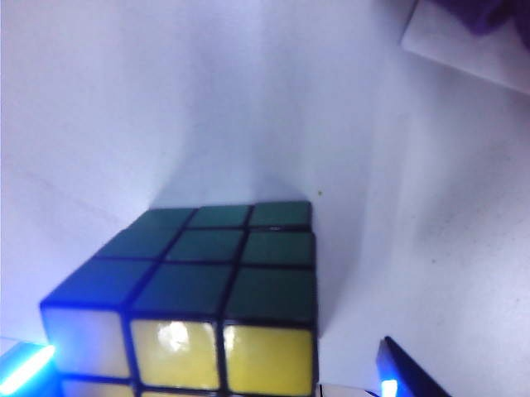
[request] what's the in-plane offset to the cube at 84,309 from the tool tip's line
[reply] Lining up the fingers on the cube at 84,309 means moving them 29 mm left and 21 mm up.
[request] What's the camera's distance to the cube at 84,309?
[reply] The estimated depth of the cube at 84,309 from the camera is 78 mm.
